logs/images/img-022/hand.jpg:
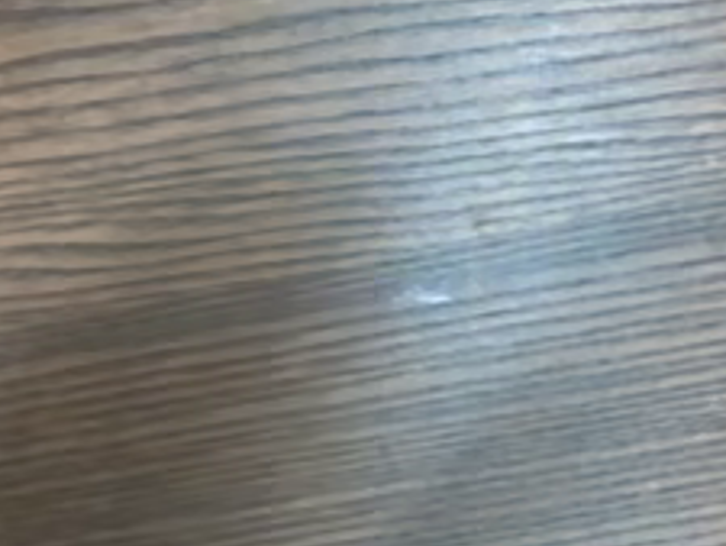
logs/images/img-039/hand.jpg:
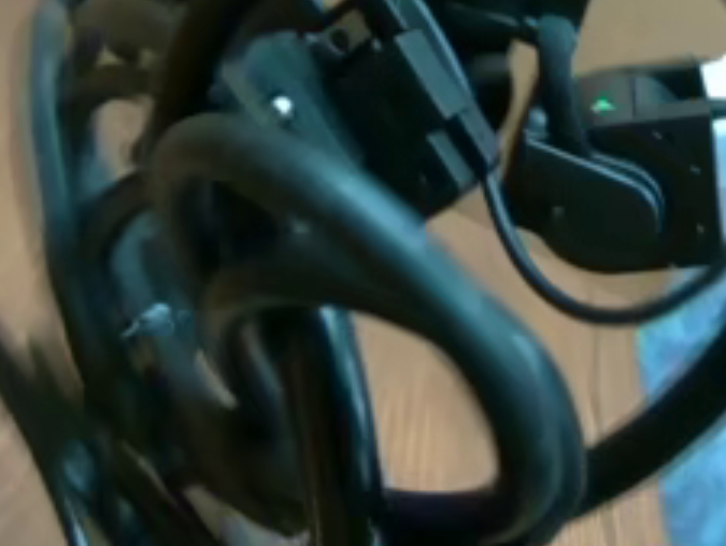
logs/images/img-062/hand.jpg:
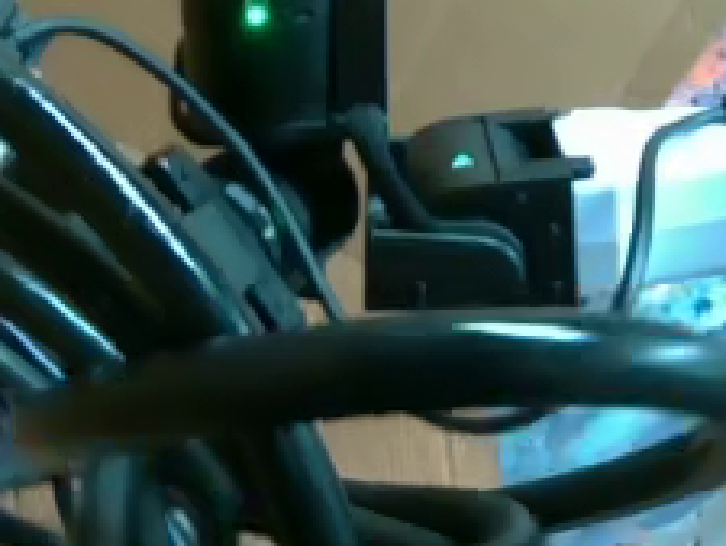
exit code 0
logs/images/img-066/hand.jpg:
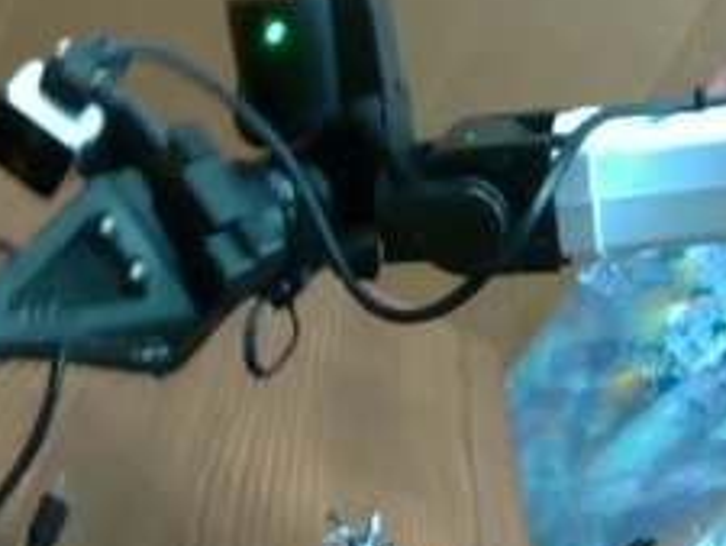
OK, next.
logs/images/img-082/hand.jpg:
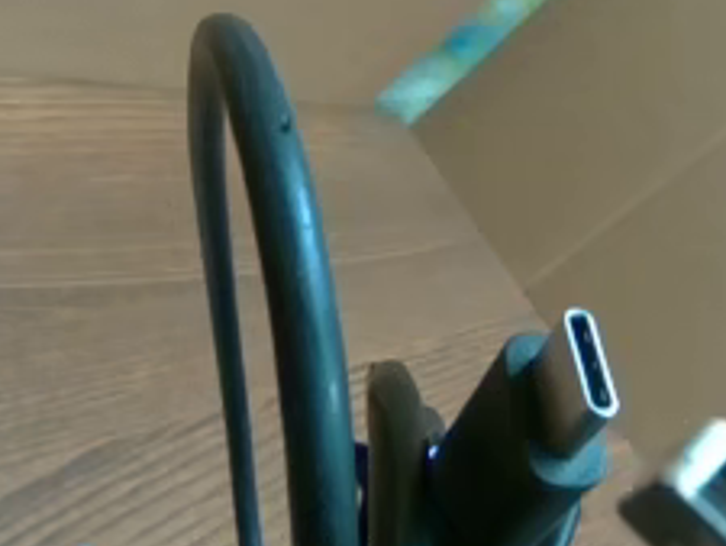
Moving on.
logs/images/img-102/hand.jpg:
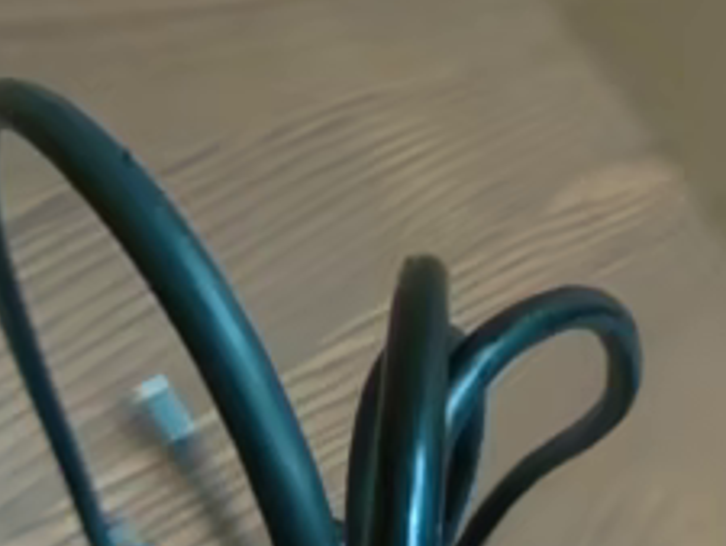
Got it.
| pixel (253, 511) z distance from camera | 0.45 m. |
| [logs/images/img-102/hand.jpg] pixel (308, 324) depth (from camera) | 0.53 m. |
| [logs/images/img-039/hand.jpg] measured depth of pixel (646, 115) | 0.34 m. |
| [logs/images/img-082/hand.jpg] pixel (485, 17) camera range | 1.02 m. |
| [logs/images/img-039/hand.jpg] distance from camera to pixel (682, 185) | 0.35 m. |
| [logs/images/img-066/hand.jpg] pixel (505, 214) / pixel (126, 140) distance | 0.15 m. |
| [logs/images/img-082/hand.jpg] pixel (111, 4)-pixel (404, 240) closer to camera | Pixel (111, 4). |
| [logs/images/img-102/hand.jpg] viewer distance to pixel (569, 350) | 0.67 m. |
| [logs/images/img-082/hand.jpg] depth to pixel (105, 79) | 0.74 m. |
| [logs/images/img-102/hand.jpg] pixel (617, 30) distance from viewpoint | 0.93 m. |
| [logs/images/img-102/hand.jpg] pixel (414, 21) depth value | 0.77 m. |
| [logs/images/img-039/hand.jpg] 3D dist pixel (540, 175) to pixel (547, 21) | 0.05 m. |
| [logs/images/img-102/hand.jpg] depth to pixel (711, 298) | 0.84 m. |
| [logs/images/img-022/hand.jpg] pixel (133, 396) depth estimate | 0.24 m. |
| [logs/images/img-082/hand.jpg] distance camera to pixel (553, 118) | 1.04 m. |
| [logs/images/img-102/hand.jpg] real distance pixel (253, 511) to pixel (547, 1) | 0.64 m. |
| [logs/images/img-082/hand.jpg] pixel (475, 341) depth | 0.91 m. |
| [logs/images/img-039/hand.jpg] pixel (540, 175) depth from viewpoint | 0.35 m. |
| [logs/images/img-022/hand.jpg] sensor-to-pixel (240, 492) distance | 0.24 m. |
